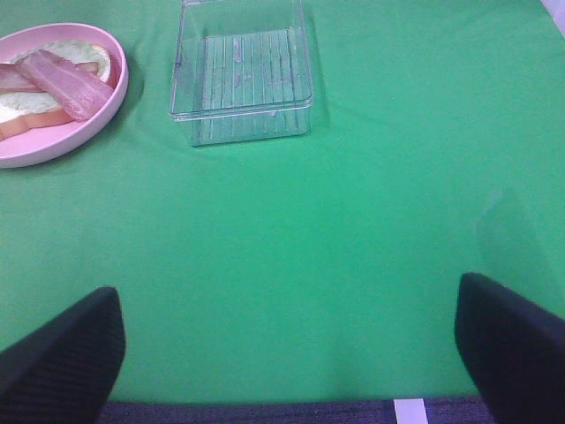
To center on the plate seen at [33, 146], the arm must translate left.
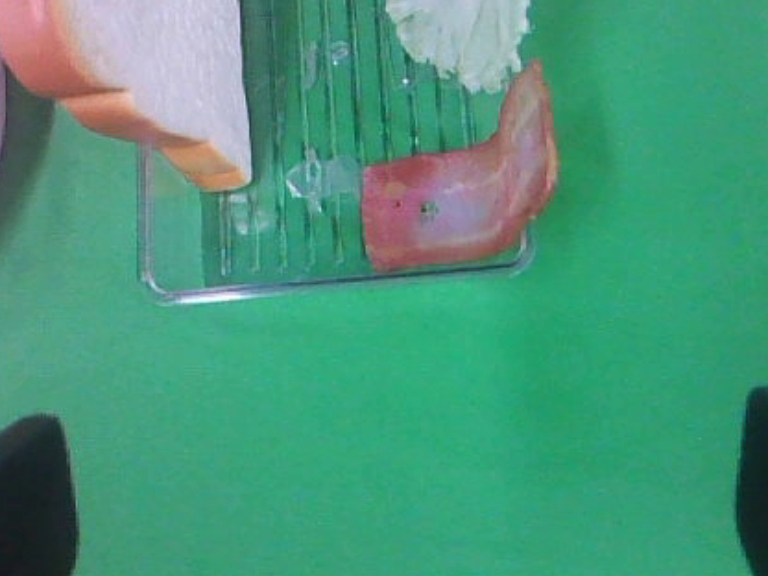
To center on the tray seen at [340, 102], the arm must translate left.
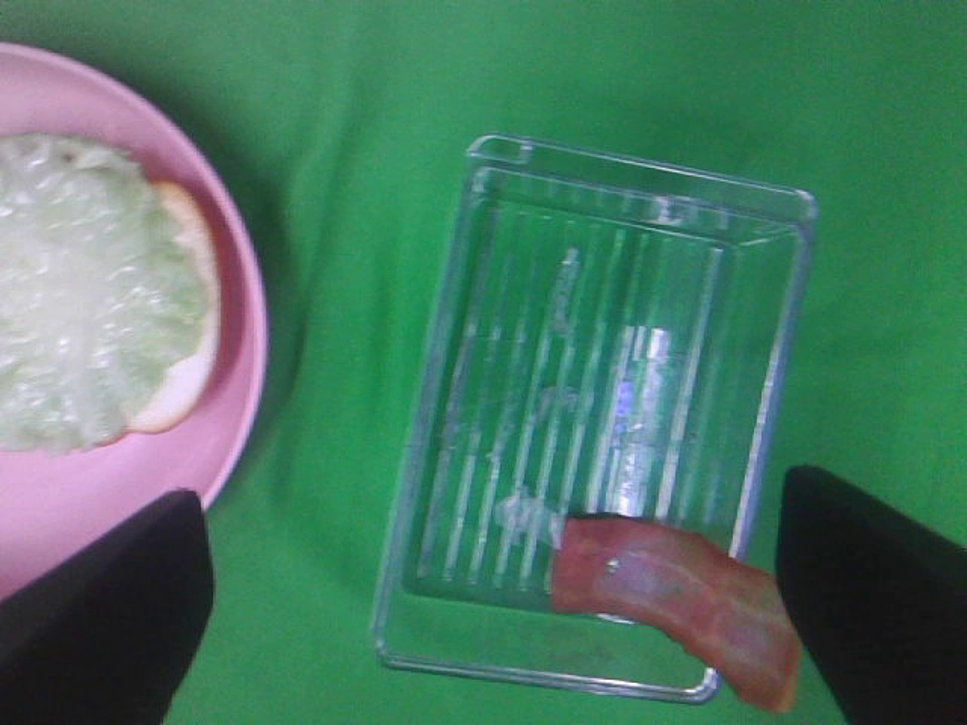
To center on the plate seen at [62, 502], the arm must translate left.
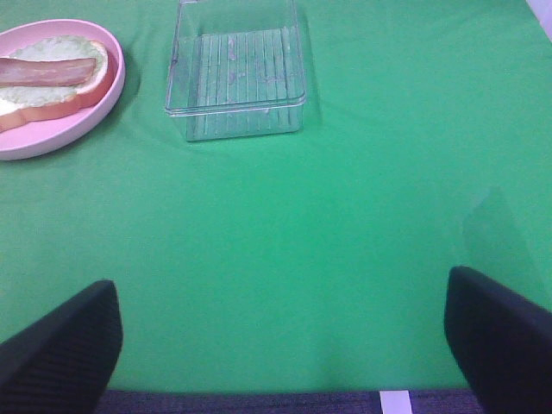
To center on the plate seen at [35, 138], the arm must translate left.
